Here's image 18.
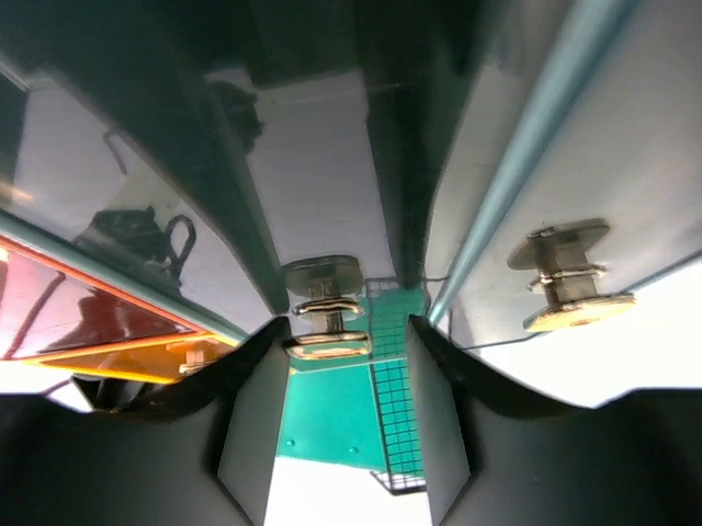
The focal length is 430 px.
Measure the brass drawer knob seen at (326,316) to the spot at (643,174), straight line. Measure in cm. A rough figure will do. approx. 10 cm
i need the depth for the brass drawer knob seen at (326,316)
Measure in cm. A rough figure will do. approx. 15 cm
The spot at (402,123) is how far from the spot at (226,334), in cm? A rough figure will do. approx. 13 cm
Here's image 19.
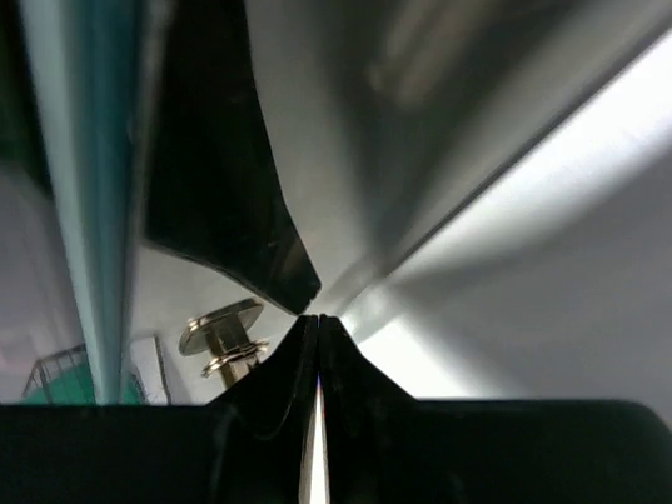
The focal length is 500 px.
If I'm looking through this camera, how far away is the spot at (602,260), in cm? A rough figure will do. approx. 10 cm
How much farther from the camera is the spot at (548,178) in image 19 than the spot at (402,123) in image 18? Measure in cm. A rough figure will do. 4 cm
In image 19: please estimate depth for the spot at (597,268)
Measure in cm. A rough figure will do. approx. 10 cm
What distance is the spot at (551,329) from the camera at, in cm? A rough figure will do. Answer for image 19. approx. 12 cm
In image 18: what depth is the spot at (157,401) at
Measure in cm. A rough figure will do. approx. 7 cm
